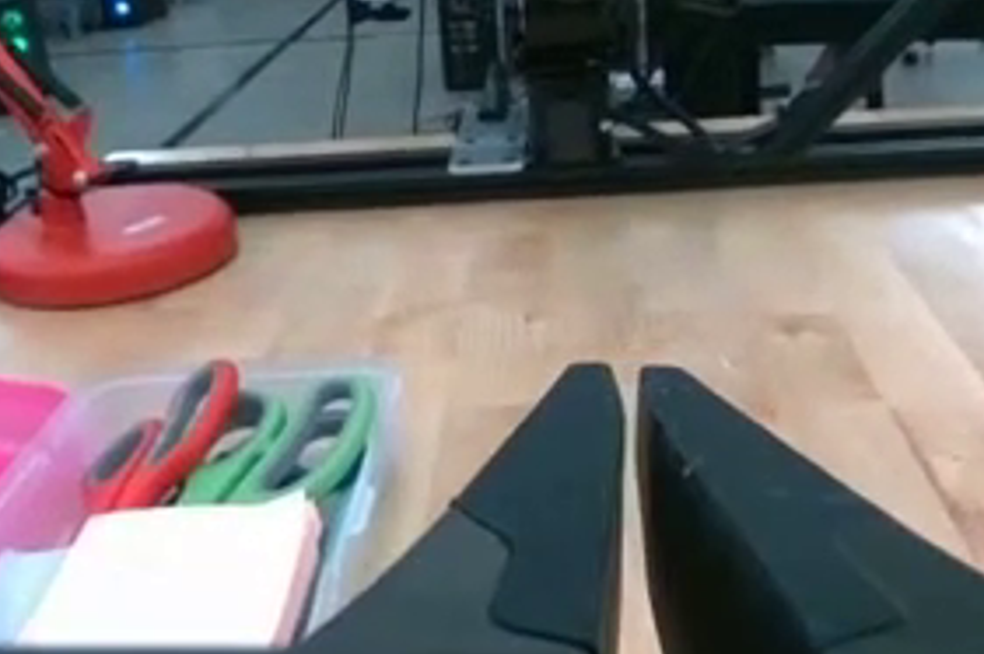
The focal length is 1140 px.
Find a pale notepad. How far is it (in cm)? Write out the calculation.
Pixel: (180, 575)
Edges: (57, 571), (313, 571)
Size in the image = 313 − 57 = 256 px
True size ≈ 7.7 cm
Distance from the camera = focal length × true size / size in the image = 1140 × 7.7 / 256 = 34.3 cm
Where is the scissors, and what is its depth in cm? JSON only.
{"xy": [155, 452], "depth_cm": 41.2}
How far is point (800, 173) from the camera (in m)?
0.75
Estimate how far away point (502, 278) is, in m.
0.64
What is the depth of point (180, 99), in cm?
406.3
